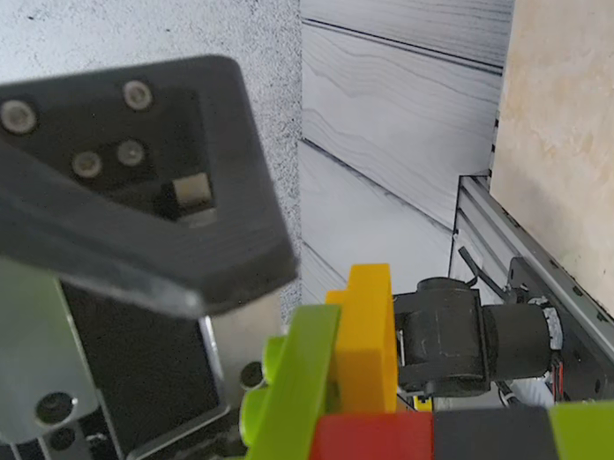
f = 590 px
distant one of the spot at (469,199), the spot at (332,389): the spot at (469,199)
distant one of the spot at (544,208), the spot at (583,265): the spot at (544,208)
distant one of the spot at (122,17), the spot at (360,350): the spot at (122,17)
camera range to the spot at (126,30): 693 millimetres
the spot at (122,17) ↔ the spot at (126,30) distance: 12 millimetres
